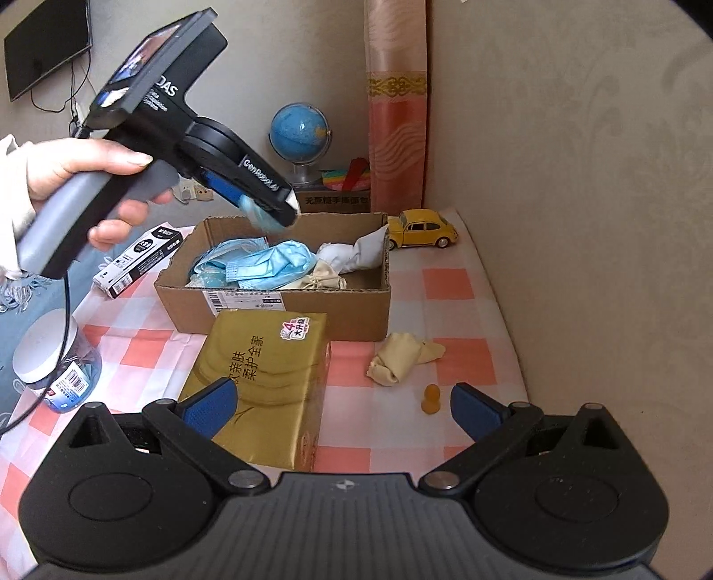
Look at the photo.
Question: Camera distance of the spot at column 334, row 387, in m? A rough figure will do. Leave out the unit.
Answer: 0.28

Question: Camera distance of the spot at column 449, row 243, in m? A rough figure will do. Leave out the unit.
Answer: 0.44

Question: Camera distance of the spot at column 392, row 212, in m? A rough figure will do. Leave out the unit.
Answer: 0.88

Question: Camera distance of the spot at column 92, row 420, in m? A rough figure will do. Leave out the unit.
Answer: 0.06

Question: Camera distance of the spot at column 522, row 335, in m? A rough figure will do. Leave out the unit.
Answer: 0.28

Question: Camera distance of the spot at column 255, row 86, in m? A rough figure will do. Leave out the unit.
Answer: 1.01

